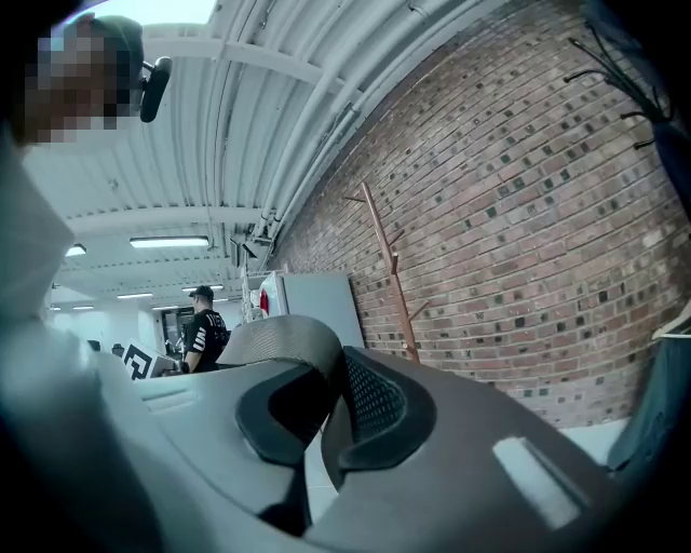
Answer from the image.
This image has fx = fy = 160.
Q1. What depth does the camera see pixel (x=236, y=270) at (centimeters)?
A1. 358.9 cm

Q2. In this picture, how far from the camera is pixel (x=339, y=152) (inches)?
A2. 50.0 in

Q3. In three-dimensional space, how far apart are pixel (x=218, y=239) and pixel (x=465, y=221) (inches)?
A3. 141.9 in

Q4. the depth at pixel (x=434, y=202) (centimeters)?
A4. 71.3 cm

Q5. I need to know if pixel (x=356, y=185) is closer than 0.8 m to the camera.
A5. no

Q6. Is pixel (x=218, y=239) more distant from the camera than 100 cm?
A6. yes

